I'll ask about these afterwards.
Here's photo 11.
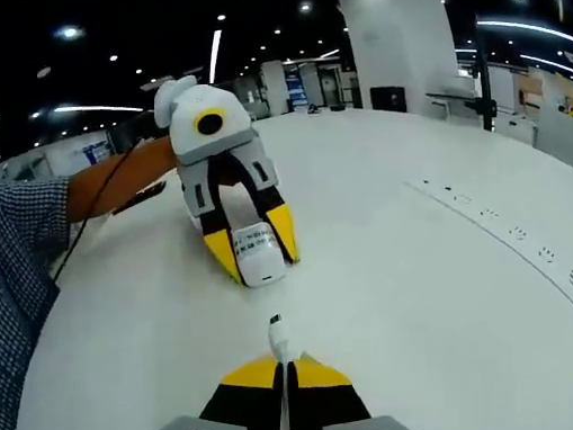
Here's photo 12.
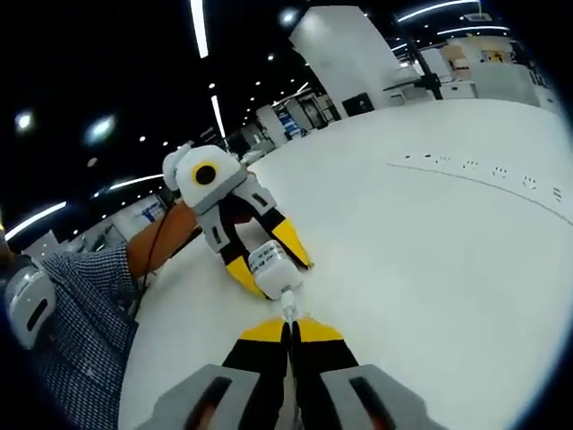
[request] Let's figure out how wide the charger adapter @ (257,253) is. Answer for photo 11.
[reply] The charger adapter @ (257,253) is roughly 3.6 centimetres across.
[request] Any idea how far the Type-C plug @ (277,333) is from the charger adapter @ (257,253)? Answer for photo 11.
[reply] Taking depth into account, the Type-C plug @ (277,333) and the charger adapter @ (257,253) are 6.3 centimetres apart.
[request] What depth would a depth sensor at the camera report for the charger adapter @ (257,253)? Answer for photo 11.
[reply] The charger adapter @ (257,253) is at a depth of 17.9 centimetres.
